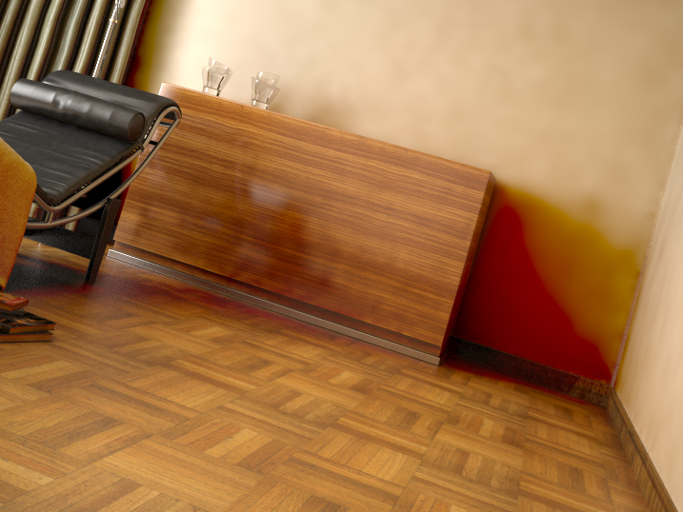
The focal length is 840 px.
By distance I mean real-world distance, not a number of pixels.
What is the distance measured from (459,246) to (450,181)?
30cm

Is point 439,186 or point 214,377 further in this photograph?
point 439,186

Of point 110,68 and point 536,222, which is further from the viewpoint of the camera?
point 110,68

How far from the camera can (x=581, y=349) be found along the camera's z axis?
4.08 metres

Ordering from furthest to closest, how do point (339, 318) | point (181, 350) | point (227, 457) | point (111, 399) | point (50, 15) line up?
point (50, 15)
point (339, 318)
point (181, 350)
point (111, 399)
point (227, 457)

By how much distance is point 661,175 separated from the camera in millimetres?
3983

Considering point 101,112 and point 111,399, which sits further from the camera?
point 101,112

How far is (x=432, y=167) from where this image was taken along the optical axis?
3804 mm

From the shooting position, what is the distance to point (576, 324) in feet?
13.4

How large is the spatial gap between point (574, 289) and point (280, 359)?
1731 mm

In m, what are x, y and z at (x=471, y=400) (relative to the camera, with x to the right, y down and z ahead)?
(0.49, 0.54, 3.27)

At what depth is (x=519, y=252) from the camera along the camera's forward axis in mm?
4146

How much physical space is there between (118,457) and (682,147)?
9.78 feet

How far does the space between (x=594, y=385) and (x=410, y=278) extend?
1.05m

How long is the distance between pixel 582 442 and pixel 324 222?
150 cm

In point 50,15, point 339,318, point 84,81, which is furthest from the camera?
point 50,15

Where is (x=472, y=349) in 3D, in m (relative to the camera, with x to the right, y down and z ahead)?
(0.64, 0.45, 4.20)

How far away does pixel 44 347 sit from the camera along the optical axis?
2.30m

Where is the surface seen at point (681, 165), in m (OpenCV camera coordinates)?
(1.50, -0.40, 3.64)

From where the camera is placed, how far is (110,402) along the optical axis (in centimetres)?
202

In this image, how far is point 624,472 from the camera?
111 inches

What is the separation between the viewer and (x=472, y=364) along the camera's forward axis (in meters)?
4.16

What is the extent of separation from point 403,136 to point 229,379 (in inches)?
82.6
